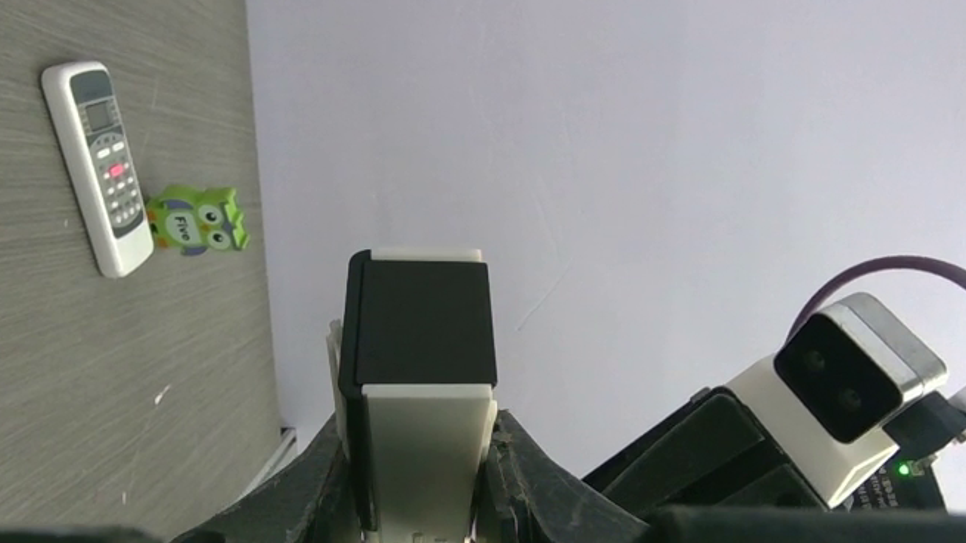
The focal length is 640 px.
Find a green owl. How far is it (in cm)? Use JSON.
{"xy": [196, 220], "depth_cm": 48.9}
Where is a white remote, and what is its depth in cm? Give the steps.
Location: (96, 170)
Edges: (70, 64), (133, 268)
Size in the image = sqrt((133 - 70)**2 + (268 - 64)**2) = 214 px
True size ~ 13.2 cm
Depth = focal length * true size / size in the image = 640 * 13.2 / 214 = 39.5 cm
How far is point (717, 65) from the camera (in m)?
0.741
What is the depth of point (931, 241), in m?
0.773
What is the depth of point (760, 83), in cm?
74.3
